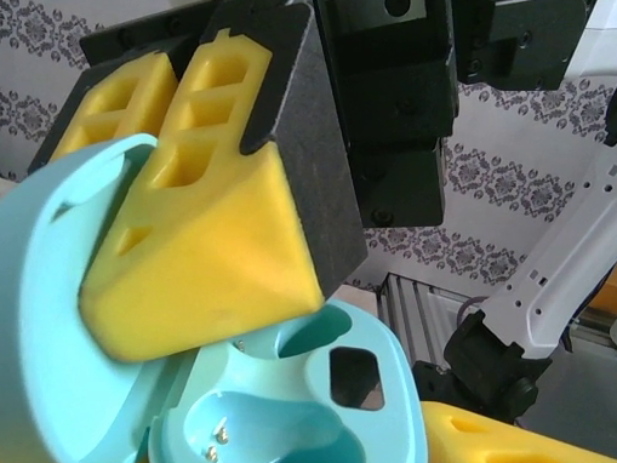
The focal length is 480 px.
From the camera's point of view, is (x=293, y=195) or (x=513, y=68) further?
(x=513, y=68)

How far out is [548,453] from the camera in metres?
0.067

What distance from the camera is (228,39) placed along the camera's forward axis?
98mm

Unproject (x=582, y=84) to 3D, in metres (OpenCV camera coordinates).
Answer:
(0.370, -0.198, 0.656)

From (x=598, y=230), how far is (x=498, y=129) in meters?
0.332

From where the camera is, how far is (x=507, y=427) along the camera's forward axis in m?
0.075

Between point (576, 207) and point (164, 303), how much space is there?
0.418 meters

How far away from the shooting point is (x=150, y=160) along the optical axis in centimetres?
8.2

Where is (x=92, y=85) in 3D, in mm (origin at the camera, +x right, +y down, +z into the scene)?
(-49, -33, 108)

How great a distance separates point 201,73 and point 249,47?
0.011m

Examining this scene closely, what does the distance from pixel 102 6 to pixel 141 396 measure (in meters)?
0.710

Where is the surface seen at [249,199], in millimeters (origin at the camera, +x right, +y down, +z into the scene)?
(-9, -5, 73)

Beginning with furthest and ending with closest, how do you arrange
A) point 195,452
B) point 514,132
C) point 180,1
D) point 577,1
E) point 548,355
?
point 514,132 > point 548,355 > point 577,1 > point 180,1 > point 195,452

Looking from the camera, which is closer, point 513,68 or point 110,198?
point 110,198

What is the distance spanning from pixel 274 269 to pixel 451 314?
0.713 meters

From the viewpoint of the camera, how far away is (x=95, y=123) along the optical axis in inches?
3.86

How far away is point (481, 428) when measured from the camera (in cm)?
7.5

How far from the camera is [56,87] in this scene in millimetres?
700

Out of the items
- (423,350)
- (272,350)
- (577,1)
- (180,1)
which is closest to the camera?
(272,350)

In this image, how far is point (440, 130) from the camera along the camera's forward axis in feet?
0.399

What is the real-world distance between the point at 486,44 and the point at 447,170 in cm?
54.4

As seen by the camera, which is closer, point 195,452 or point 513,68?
point 195,452

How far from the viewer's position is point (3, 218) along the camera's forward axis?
0.050 m
